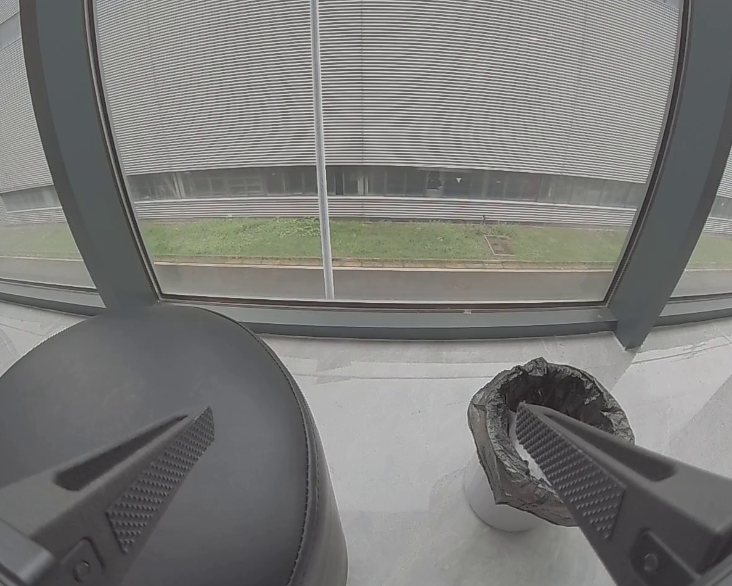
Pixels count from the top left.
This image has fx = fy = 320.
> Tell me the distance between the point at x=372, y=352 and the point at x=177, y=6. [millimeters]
About 940 mm
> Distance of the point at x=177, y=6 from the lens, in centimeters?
About 45.2 cm
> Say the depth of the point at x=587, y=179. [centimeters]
About 67.5 cm
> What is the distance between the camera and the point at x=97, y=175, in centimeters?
About 59.8 cm
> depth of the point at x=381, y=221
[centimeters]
About 76.5 cm
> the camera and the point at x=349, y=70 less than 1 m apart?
Yes
